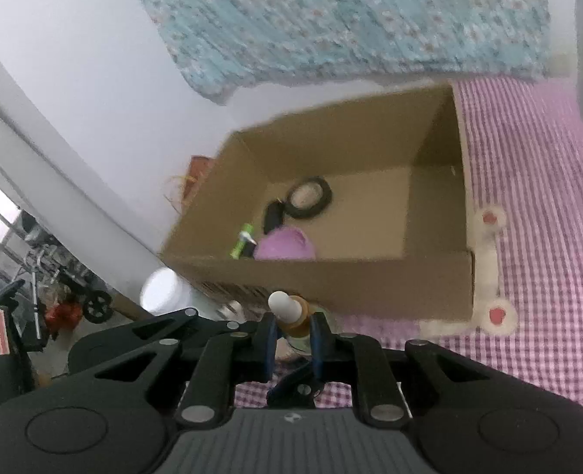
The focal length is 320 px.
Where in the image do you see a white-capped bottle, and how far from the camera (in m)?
[161,292], 0.299 m

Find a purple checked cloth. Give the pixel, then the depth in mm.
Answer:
(556, 251), 232 mm

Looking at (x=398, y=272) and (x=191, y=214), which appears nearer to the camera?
(x=398, y=272)

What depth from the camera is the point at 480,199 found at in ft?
1.019

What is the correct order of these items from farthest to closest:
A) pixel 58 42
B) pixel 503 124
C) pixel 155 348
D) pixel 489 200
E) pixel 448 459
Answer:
pixel 58 42 → pixel 503 124 → pixel 489 200 → pixel 155 348 → pixel 448 459

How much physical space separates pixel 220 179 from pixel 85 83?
696 mm

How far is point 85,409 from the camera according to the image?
0.049m

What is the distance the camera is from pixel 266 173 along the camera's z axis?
0.484 meters

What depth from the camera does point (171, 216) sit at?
100.6cm

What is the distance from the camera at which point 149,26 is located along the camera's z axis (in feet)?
2.917

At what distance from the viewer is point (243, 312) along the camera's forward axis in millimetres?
315

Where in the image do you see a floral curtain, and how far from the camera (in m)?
(339, 12), 0.749 m

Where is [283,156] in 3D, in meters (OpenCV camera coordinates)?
(-0.011, -0.112, 0.445)

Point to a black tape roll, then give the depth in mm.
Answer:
[309, 196], 427 mm

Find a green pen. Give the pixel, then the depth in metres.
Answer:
(239,248), 0.422 metres

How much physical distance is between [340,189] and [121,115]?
30.63 inches

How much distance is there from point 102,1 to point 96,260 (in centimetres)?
86.6

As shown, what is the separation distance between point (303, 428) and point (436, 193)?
0.345 m

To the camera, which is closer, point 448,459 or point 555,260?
point 448,459

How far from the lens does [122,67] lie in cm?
82.2

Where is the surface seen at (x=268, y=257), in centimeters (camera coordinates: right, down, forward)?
(-2.8, 2.4, 39.0)

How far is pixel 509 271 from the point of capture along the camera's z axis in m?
0.250

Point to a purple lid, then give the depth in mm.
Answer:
(285, 244), 386 mm
